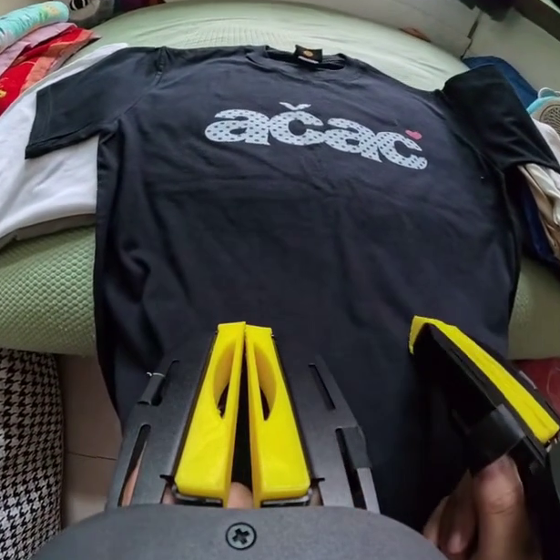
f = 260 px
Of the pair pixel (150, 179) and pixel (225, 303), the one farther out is pixel (150, 179).
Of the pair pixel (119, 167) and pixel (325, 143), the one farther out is pixel (325, 143).
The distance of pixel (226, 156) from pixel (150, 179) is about 8.8 cm.
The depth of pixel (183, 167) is 26.5 cm.
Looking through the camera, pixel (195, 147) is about 28.1 cm away.
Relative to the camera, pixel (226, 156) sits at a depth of 27.9 cm.
